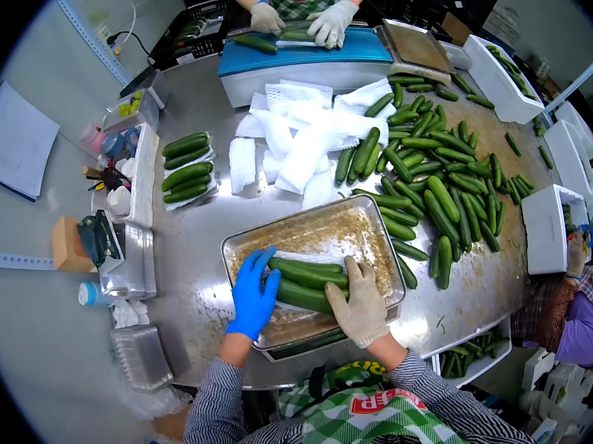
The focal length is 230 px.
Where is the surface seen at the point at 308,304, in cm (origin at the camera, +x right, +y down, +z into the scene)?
(2.1, 14.5, 37.8)

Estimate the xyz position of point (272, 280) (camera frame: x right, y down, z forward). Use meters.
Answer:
(-0.037, 0.091, 0.345)

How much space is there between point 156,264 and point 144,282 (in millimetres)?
95

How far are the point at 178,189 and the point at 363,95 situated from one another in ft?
1.973

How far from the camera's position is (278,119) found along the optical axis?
0.570 m

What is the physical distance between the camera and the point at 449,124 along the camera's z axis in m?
0.638

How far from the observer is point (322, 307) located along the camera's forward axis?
377 millimetres

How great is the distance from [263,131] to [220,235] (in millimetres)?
305

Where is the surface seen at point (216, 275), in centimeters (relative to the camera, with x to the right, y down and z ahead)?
(-20.6, 13.5, 54.7)

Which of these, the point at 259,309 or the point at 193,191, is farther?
the point at 193,191

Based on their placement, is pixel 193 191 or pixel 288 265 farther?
pixel 193 191

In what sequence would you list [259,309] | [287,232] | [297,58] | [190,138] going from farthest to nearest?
[190,138] → [297,58] → [287,232] → [259,309]

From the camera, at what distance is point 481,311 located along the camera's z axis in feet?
1.621

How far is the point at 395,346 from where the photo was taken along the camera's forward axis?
0.308m

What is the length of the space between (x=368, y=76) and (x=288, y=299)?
65.4 cm

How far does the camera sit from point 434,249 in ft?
1.735

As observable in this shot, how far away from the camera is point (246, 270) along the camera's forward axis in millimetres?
379

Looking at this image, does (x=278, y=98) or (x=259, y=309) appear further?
(x=278, y=98)

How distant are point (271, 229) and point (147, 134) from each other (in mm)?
544

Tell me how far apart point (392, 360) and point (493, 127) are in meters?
1.020

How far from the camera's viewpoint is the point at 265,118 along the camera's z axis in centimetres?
57.9

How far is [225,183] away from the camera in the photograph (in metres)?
0.619

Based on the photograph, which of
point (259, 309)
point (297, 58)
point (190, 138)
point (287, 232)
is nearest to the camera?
point (259, 309)
